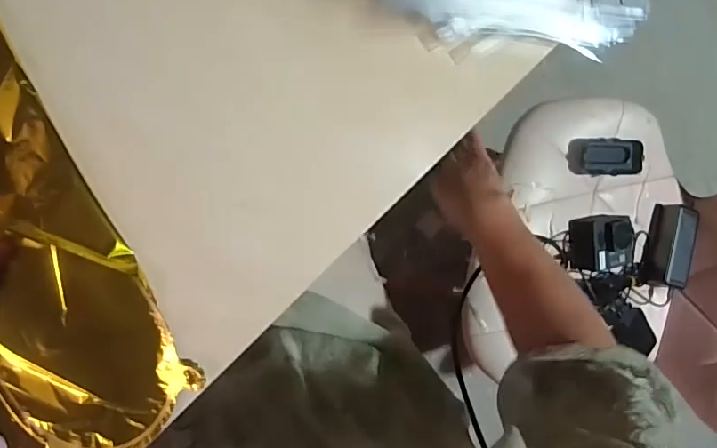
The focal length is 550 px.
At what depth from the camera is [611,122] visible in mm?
729

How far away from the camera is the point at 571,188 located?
74.3cm

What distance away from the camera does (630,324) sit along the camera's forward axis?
0.75 m

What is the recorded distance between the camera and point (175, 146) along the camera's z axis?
293mm

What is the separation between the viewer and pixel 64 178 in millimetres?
274

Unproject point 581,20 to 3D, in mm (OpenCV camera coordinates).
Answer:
(149, -137, 329)

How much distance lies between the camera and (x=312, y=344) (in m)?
0.51

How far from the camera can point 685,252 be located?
74.9cm

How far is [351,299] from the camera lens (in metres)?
0.56

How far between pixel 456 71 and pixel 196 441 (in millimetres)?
321

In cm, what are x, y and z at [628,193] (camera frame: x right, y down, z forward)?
(41.3, -4.6, 77.0)

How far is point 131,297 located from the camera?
0.28m

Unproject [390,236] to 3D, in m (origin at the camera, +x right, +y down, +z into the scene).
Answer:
(0.066, 0.026, 1.124)
